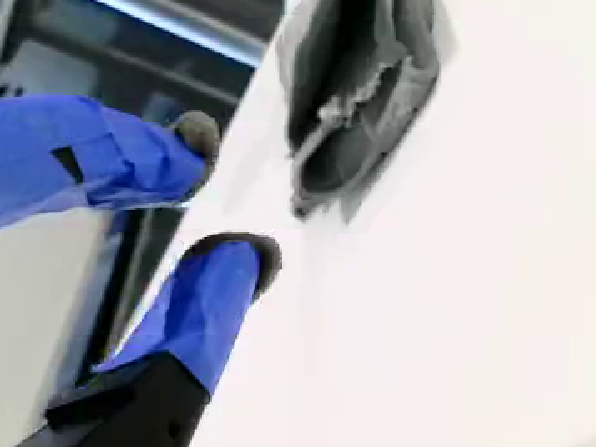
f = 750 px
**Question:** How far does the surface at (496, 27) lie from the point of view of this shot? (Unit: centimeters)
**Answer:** 26.7 cm.

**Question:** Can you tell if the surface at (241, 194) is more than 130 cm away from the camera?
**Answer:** Nope.

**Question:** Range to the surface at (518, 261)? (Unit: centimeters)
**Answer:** 20.2 cm.

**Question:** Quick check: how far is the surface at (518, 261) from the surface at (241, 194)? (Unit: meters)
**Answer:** 0.375 m.

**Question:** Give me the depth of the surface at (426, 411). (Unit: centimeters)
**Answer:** 21.8 cm.

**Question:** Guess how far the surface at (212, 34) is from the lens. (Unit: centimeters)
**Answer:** 192.7 cm.

